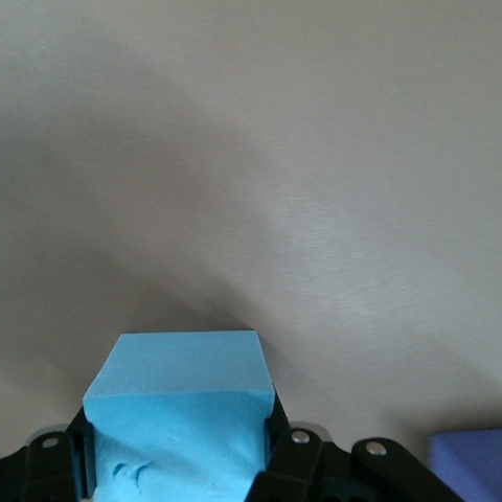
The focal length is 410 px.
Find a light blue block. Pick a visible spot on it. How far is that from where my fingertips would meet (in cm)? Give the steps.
Where the fingertips would meet: pixel (185, 400), depth ≈ 16.4 cm
Light blue block: pixel (178, 403), depth ≈ 12.0 cm
Forward = object depth - fingertip depth = 12.0 - 16.4 = -4.4 cm
Right of the fingertips ≈ 0.1 cm
Down from the fingertips ≈ -1.5 cm
Straight-line distance = sqrt(forward^2 + right^2 + down^2) = sqrt((-4.4)^2 + 0.1^2 + (-1.5)^2) = 4.6 cm
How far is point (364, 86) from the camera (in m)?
0.16
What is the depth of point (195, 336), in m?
0.17
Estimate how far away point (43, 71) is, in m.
0.16
